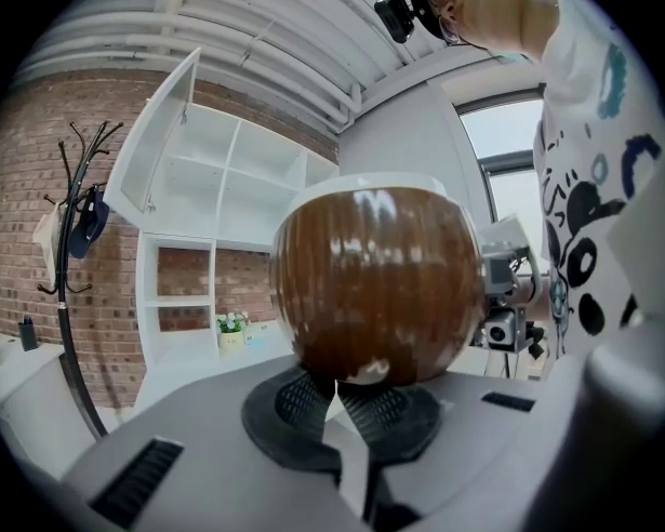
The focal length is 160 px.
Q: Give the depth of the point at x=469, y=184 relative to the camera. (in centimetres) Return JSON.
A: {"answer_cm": 76.1}
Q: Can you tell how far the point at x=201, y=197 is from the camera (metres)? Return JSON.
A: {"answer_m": 0.708}
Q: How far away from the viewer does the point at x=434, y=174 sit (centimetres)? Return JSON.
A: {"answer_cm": 92.2}
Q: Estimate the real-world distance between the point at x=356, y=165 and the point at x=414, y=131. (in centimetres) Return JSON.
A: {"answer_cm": 59.9}
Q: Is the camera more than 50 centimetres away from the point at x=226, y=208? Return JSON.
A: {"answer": true}
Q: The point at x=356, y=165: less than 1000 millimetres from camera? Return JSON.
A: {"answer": false}
